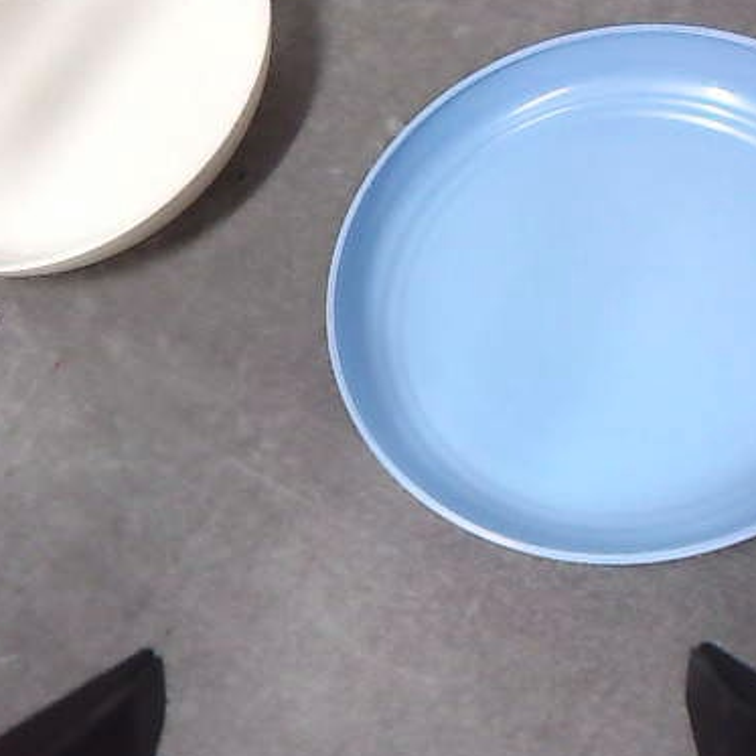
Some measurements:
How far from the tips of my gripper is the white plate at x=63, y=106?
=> 386 mm
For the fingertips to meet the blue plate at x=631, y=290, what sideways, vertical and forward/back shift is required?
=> right by 73 mm / up by 10 mm / forward by 220 mm
